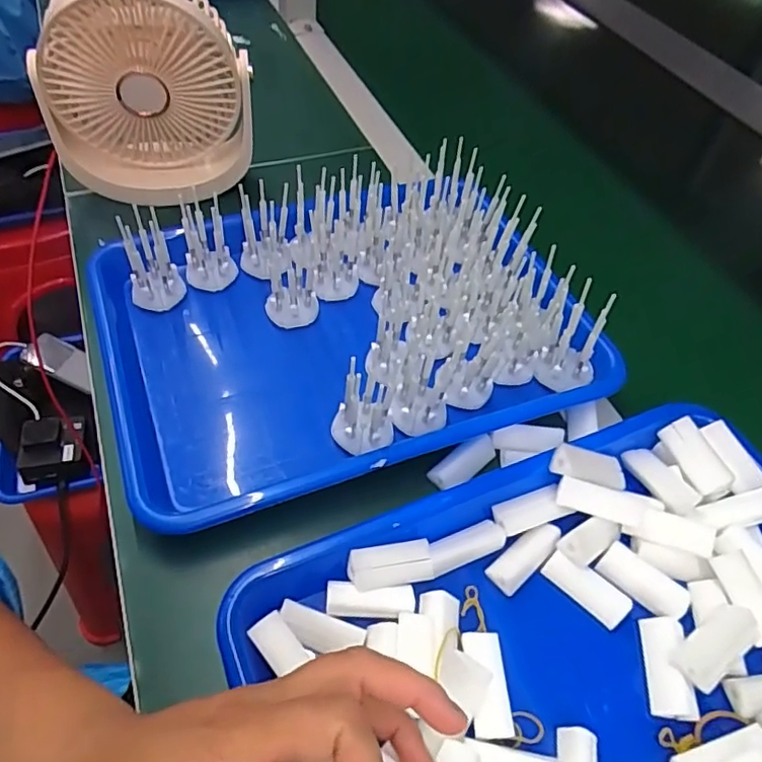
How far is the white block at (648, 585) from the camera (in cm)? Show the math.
Edges: (603, 555), (686, 613)
True size ≈ 5.6 cm
Size in pixels = √((686 - 603)² + (613 - 555)²) = 101 px
Focal length ≈ 580 px
Depth = focal length × true size / size in pixels = 580 × 5.6 / 101 = 32.2 cm
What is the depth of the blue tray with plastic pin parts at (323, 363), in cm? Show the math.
Edges: (115, 430), (616, 296)
True size ≈ 35.8 cm
Size in pixels = √((616 - 115)² + (430 - 296)²) = 519 px
Depth = focal length × true size / size in pixels = 580 × 35.8 / 519 = 40.0 cm
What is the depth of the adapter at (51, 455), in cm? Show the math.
Edges: (16, 466), (87, 467)
True size ≈ 8.6 cm
Size in pixels = √((87 - 16)² + (467 - 466)²) = 71 px
Depth = focal length × true size / size in pixels = 580 × 8.6 / 71 = 70.3 cm
